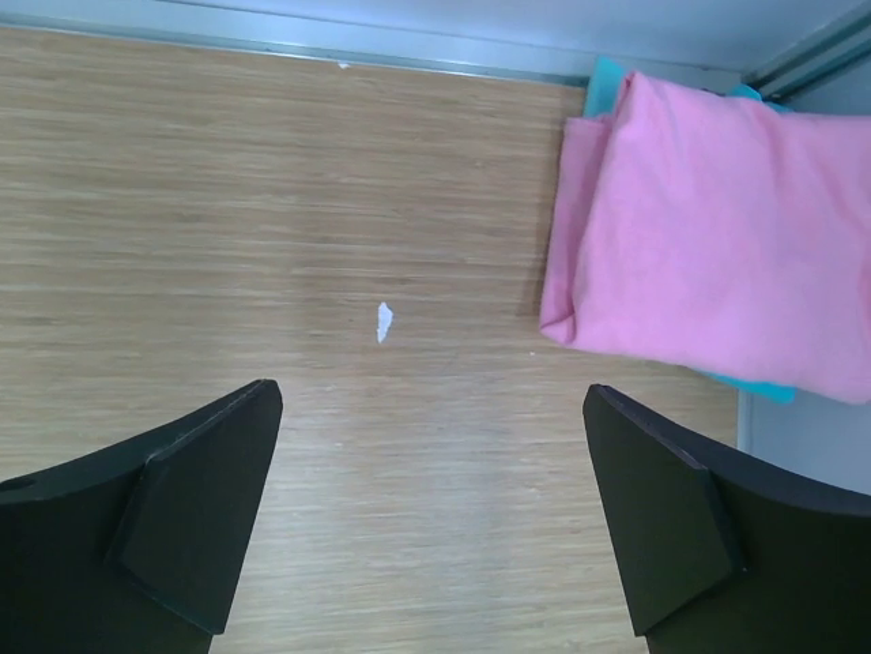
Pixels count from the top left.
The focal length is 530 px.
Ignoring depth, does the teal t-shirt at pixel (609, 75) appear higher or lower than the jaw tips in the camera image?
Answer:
higher
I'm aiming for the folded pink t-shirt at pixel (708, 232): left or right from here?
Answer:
right
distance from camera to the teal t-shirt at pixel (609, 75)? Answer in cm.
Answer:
40.8
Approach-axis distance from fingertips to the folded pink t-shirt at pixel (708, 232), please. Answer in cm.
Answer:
19.2
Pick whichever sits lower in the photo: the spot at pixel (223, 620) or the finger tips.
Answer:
the spot at pixel (223, 620)
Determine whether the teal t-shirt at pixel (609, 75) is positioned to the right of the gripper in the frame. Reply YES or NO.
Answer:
YES
